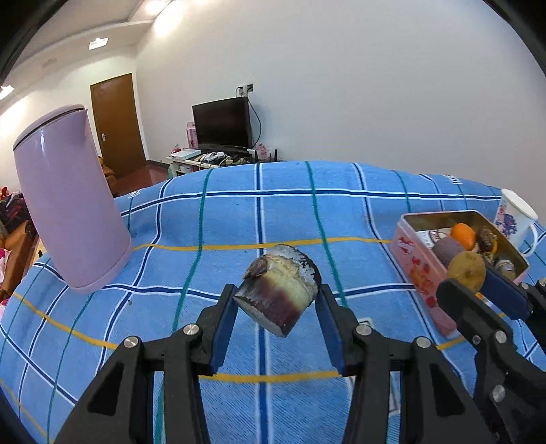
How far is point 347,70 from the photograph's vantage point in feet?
3.02

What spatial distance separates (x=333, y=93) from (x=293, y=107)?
1.090ft

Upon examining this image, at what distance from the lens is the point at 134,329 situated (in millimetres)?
156

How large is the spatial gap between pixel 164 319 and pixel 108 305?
0.288ft

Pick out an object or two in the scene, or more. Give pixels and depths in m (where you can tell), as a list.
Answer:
- lilac kettle (68,201)
- pink tin (418,269): 0.184 m

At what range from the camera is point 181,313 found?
17.6cm

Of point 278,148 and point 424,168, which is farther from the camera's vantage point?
point 278,148

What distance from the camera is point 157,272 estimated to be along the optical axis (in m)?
0.22

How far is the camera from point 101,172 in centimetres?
19.7

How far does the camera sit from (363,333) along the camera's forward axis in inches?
2.88

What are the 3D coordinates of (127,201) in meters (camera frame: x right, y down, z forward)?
(-0.268, -0.062, 0.310)

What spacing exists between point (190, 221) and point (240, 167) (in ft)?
0.37

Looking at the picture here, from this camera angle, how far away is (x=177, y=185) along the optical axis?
0.30 meters

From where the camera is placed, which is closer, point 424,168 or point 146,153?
point 424,168

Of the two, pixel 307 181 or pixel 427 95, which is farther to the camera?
pixel 427 95

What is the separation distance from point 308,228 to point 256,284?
0.18 meters

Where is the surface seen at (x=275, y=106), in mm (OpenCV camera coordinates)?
(7, -983, 1379)

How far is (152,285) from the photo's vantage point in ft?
0.67
